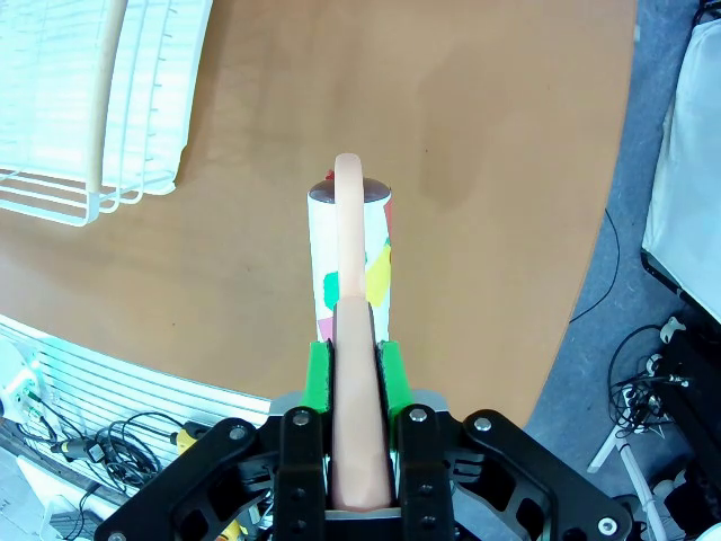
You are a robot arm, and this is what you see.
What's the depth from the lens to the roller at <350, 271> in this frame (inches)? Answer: 6.7in
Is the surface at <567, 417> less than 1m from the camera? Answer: nope
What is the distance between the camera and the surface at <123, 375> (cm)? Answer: 66.1cm
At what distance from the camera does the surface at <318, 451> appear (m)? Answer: 0.097m
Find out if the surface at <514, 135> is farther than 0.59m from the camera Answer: nope
